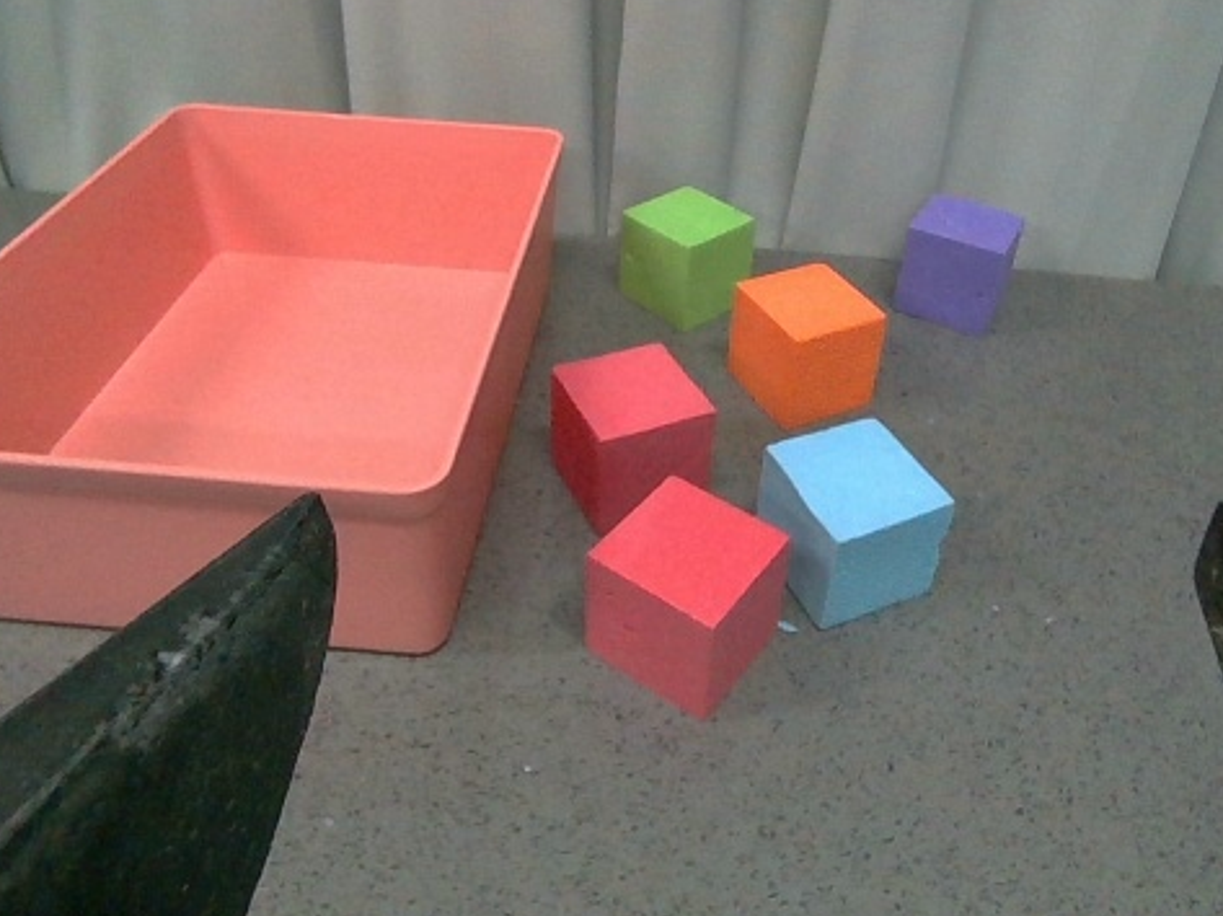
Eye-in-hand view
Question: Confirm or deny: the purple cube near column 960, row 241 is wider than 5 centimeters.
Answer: Yes

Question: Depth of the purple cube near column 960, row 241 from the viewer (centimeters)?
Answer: 63.3 centimeters

